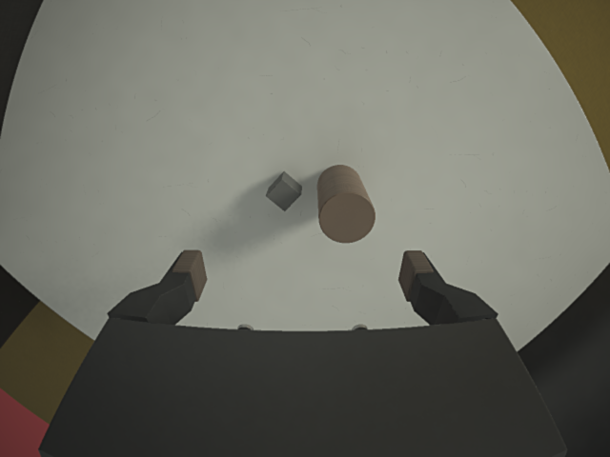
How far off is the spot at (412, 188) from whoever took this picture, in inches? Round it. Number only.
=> 10
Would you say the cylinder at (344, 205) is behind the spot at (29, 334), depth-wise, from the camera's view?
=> no
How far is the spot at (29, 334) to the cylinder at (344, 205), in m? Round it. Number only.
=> 2.43
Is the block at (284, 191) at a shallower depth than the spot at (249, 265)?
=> yes
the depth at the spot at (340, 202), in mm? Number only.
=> 191
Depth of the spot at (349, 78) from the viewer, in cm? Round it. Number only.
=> 21
